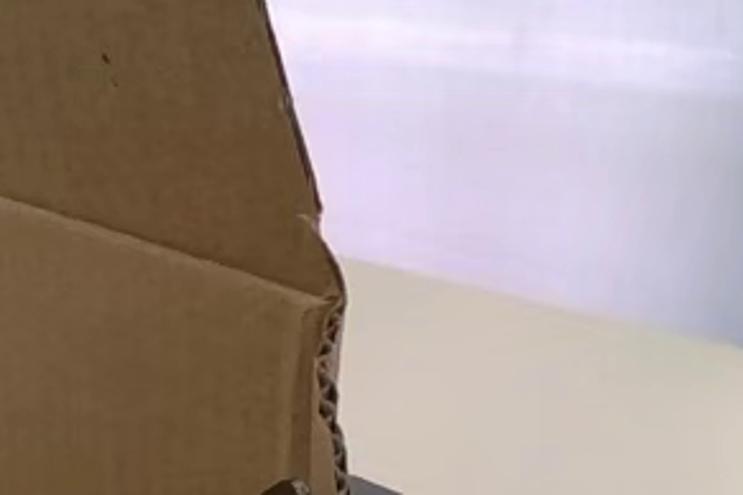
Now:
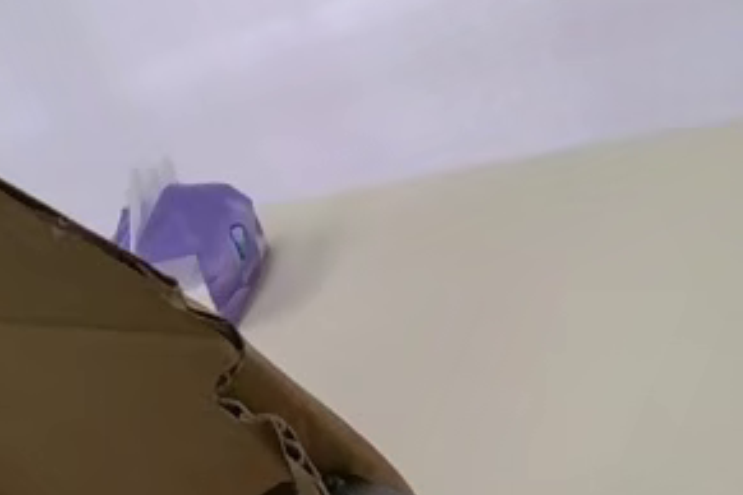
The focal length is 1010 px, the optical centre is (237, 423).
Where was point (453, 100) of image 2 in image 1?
hidden
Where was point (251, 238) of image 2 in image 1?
hidden
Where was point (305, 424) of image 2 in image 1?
moved
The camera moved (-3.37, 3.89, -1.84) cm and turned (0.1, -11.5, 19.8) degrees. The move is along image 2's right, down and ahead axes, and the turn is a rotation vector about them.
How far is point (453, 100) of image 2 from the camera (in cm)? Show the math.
Match in image 1: hidden, so can't triangulate
Depth ≈ 79.5 cm
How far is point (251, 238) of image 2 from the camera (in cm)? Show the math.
Match in image 1: hidden, so can't triangulate
Depth ≈ 66.2 cm
